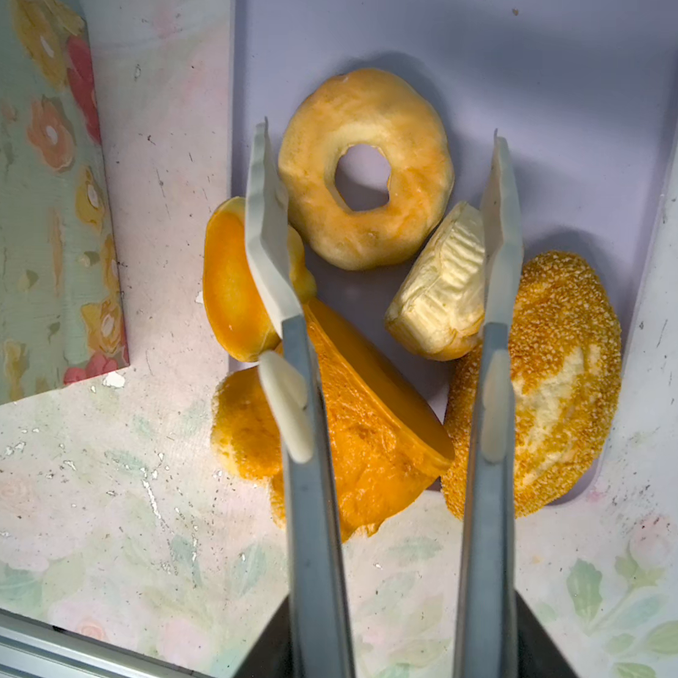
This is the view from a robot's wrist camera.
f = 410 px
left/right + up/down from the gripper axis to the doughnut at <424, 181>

0.8 inches right, 2.9 inches up

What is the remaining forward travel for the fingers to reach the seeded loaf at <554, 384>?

about 5.5 inches

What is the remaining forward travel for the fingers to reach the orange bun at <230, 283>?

about 6.9 inches

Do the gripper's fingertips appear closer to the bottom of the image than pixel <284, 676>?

no

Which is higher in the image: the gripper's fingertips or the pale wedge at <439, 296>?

the pale wedge at <439, 296>

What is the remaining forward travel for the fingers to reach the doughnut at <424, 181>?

about 7.9 inches

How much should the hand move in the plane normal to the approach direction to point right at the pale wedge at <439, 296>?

1.0 inches right, 1.1 inches up

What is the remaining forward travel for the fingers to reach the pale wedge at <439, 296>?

about 5.3 inches

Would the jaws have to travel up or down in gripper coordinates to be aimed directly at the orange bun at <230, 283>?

up

